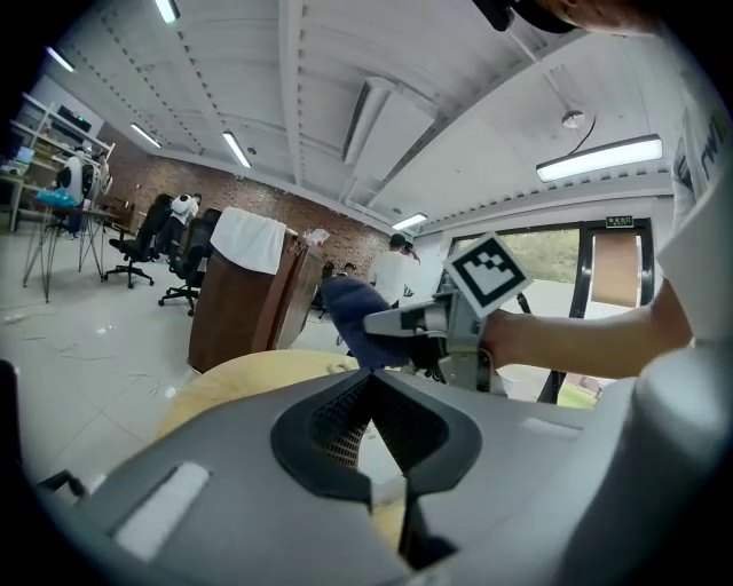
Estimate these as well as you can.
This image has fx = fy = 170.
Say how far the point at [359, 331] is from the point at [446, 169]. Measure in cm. 279 cm
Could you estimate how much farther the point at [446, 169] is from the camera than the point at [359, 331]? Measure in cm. 186 cm
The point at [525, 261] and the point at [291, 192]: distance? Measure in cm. 499 cm
